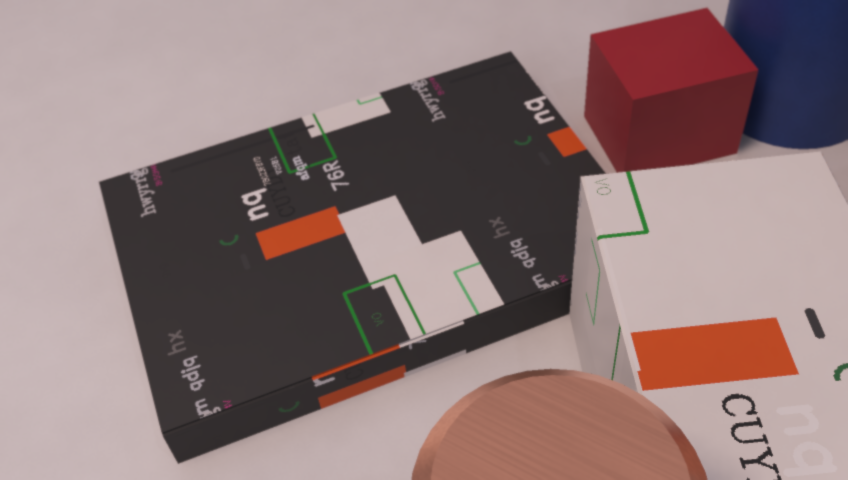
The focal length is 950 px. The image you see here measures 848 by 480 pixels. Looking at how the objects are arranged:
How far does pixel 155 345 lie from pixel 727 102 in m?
0.237

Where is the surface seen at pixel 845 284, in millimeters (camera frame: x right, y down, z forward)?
(116, 12, 260)

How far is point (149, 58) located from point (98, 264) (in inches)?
5.22

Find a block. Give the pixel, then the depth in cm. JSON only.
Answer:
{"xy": [668, 92], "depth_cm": 36.2}

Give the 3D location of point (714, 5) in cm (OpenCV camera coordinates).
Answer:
(14.3, -11.6, 46.7)

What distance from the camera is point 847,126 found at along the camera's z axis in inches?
15.46

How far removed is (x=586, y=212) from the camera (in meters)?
0.292

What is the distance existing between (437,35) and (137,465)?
251 mm

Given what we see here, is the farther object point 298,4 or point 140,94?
point 298,4

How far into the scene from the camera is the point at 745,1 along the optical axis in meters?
0.371

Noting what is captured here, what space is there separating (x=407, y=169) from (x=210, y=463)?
0.136m

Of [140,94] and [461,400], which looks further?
[140,94]

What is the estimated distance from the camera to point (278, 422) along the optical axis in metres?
0.328

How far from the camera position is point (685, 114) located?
37.3 cm

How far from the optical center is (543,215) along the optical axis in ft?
1.175

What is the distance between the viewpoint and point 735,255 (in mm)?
270

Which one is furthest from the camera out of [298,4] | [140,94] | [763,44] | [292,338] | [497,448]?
[298,4]

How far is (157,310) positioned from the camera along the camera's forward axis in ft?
1.118
